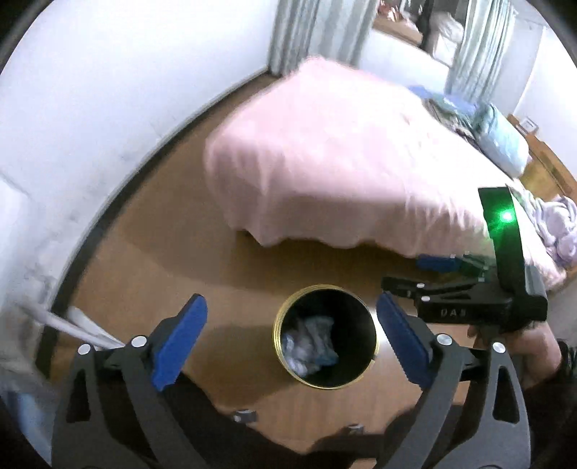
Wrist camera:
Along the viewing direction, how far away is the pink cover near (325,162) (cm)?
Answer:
51
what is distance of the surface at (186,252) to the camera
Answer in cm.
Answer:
76
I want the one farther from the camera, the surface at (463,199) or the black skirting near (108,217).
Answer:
black skirting near (108,217)
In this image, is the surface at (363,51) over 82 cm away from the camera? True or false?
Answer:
true
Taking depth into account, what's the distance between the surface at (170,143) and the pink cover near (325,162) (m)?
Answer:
1.10
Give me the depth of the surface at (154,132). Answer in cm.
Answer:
88
